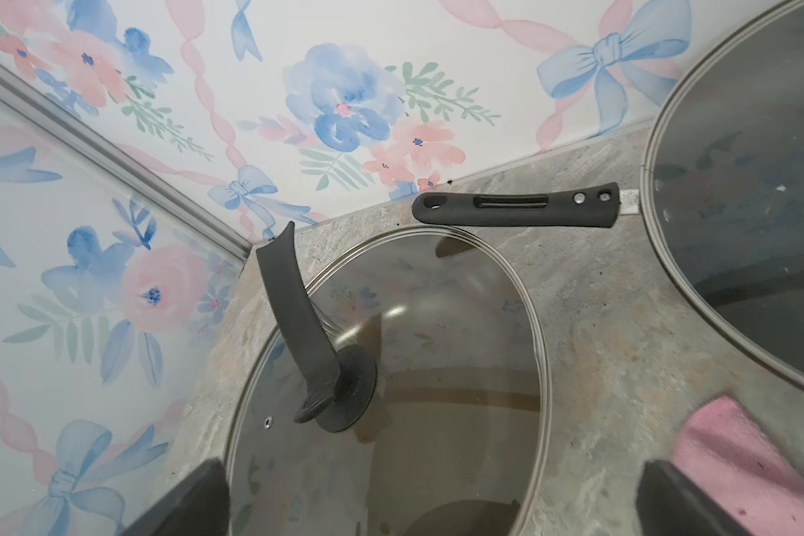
If this photo were rotated 180 degrees, which side would the handle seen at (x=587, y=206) be on, left or right?
(1) right
(2) left
2

Would the handle appear on the left or right if this photo were shown unmirrored?
(1) right
(2) left
1

